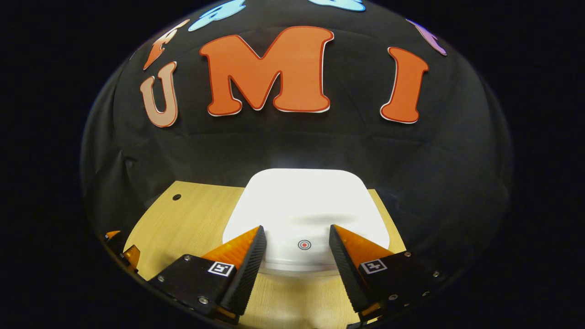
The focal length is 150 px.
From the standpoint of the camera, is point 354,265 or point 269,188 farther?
point 269,188

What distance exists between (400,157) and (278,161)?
455mm

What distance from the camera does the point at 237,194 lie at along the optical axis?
1.976 feet

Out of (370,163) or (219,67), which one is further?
(370,163)

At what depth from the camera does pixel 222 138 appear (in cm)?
43.7

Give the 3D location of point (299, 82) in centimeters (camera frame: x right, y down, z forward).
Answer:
(1.3, -23.3, 29.4)

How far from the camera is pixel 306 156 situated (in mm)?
472

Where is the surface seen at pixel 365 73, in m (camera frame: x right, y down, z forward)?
(0.183, -0.272, 0.262)

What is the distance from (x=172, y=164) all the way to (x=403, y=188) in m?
1.09

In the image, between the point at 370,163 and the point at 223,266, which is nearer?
the point at 223,266

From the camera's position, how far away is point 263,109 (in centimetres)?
35.9

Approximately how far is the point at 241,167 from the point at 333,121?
377 mm

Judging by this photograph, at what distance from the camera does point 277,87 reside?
0.31 meters

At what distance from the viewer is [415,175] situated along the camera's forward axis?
0.44m

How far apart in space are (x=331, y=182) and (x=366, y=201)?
7.8cm

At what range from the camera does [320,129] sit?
398 millimetres

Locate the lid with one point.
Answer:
(303, 205)

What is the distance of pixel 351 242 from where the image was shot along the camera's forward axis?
107 mm
